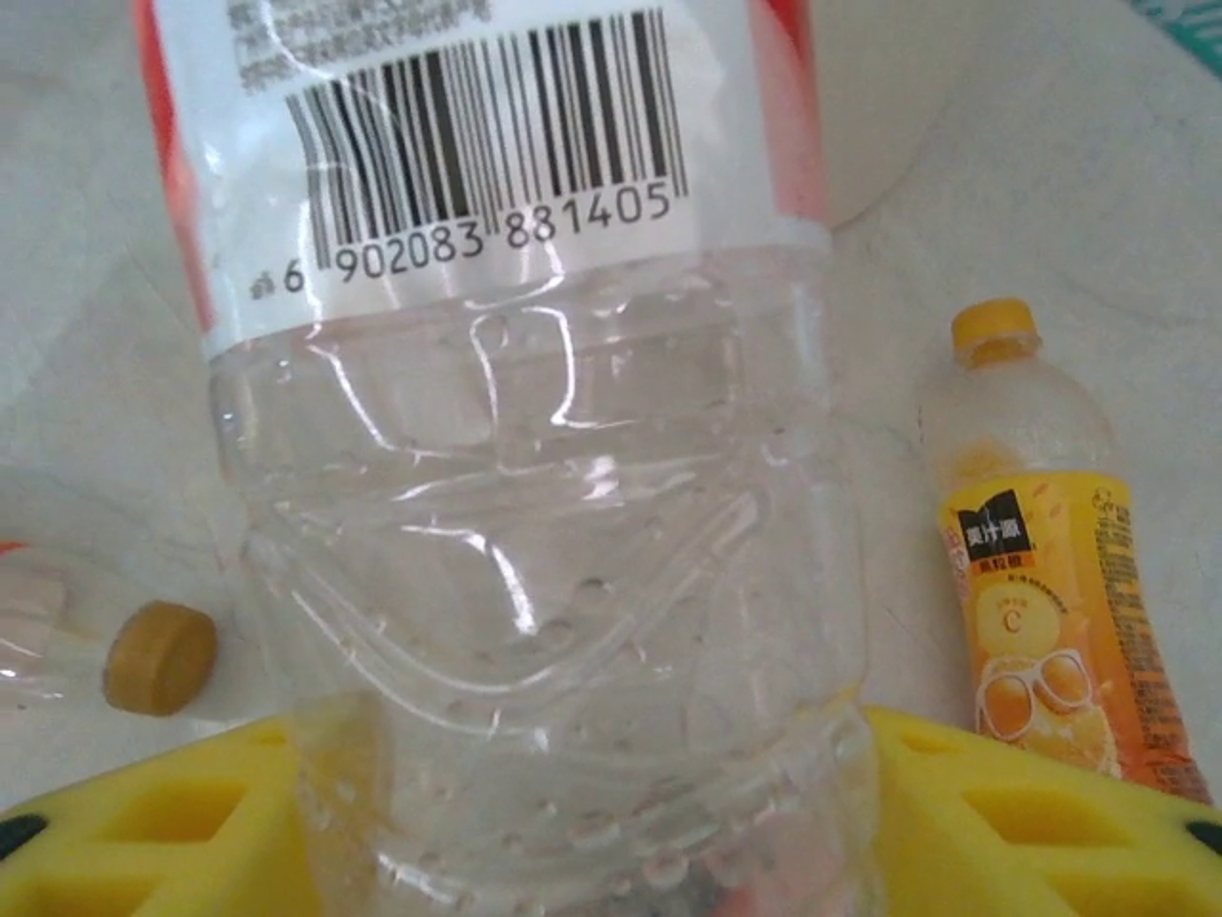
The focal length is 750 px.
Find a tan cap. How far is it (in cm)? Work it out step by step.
Location: (163, 654)
Edges: (147, 714), (174, 604)
Apparent span = sqrt((174 - 147)**2 + (714 - 604)**2) = 113 px
True span ~ 3.9 cm
Distance from the camera = focal length * true span / apparent span = 750 * 3.9 / 113 = 25.9 cm
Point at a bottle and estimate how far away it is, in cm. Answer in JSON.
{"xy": [1020, 447], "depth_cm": 27.0}
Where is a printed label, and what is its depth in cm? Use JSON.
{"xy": [1066, 667], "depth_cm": 23.3}
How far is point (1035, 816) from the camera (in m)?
0.070
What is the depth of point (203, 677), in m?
0.290
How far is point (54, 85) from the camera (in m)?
0.427
